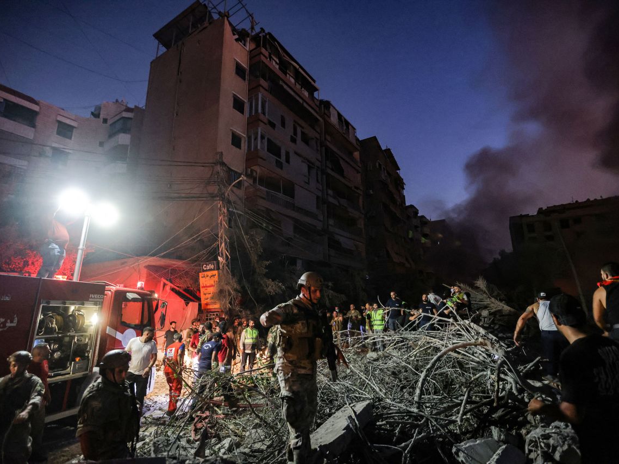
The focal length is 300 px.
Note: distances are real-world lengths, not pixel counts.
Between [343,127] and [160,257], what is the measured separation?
2596cm

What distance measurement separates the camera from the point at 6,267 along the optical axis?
21.6 m

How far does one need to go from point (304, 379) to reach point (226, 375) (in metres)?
2.15

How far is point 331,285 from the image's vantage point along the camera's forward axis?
21.7 m

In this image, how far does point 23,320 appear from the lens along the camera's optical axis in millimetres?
5769

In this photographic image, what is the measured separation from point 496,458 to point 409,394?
1.87m

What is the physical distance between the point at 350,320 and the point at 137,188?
61.7 ft

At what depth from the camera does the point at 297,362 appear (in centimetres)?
331

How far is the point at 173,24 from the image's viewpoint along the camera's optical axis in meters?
25.7

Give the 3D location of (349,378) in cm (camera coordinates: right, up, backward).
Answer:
(74, -268, -547)

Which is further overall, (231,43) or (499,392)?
(231,43)

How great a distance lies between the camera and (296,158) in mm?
25637

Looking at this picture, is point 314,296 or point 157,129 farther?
point 157,129

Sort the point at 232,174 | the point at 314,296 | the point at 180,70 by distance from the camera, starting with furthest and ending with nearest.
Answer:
the point at 180,70
the point at 232,174
the point at 314,296

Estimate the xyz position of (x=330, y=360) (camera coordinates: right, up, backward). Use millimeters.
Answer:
(255, -1533, -3570)

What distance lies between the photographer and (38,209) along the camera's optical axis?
24.5 meters

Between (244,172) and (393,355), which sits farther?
(244,172)

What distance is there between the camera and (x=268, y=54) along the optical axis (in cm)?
2484

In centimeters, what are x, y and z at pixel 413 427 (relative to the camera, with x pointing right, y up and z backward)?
(131, -245, -371)

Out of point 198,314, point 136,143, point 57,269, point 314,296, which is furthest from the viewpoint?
point 136,143

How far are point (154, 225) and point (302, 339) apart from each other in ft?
65.2

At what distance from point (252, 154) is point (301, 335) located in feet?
64.6

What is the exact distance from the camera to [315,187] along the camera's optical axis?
27.4 meters
